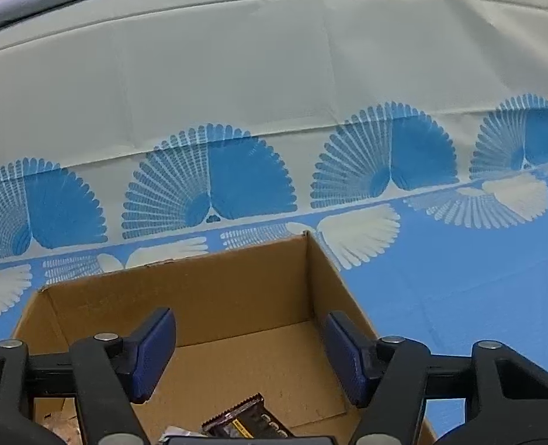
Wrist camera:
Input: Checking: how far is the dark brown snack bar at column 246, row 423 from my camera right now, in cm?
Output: 31.9 cm
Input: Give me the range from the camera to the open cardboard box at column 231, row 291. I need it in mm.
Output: 417 mm
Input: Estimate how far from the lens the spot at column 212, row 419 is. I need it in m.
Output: 0.325 m
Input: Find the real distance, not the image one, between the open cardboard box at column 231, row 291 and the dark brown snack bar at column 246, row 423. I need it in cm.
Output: 13.6 cm
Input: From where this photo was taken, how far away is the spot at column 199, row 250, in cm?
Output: 65.4 cm
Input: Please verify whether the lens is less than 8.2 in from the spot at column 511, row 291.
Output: no
